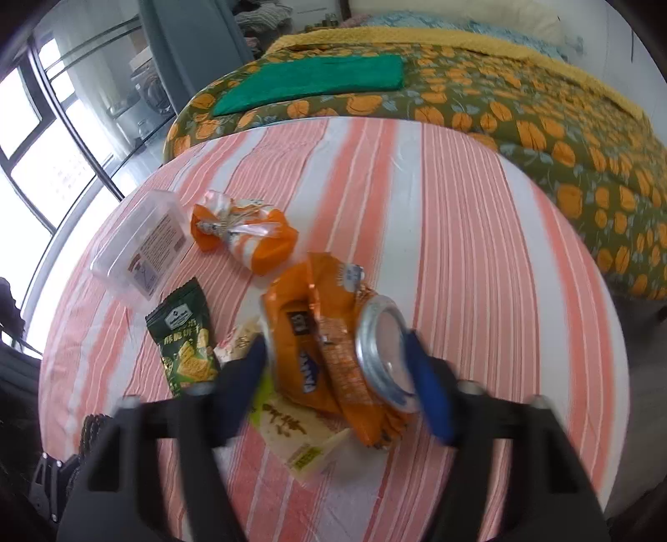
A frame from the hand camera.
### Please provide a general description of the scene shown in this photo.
A dark gripper with blue on its fingers is positioned over crumpled orange packaging and a round, silver-rimmed item on a table with a pink and white striped covering. Several other wrappers and a clear container lie nearby. A bed with a patterned cover stands in the background, and bright windows are visible on the left.

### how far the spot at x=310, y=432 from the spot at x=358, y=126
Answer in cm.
About 28.4 cm, straight-line.

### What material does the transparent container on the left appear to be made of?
The transparent container appears to be made of clear plastic.

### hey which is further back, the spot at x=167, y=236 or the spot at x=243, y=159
the spot at x=243, y=159

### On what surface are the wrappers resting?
A table with a striped covering

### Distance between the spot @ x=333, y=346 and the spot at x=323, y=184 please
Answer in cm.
About 15.7 cm.

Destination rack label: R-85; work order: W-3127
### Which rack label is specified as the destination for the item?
The specified destination rack label is R-85.

